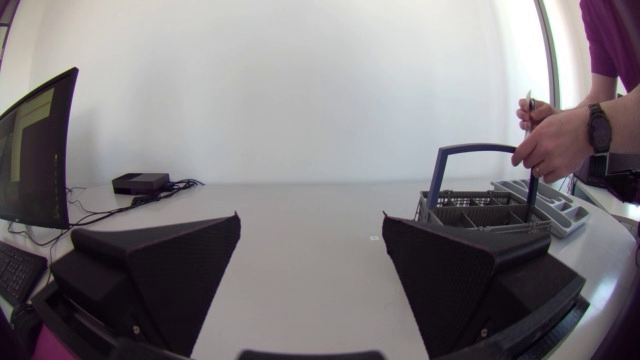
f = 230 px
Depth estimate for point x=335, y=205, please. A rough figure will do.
62 cm
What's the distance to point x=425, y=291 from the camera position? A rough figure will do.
7 cm
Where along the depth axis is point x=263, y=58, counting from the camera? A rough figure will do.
72 cm
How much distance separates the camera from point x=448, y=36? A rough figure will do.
70 cm
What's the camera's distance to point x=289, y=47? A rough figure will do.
71 cm
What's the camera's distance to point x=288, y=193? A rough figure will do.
72 cm
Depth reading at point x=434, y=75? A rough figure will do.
74 cm
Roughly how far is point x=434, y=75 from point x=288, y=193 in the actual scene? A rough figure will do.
70 cm
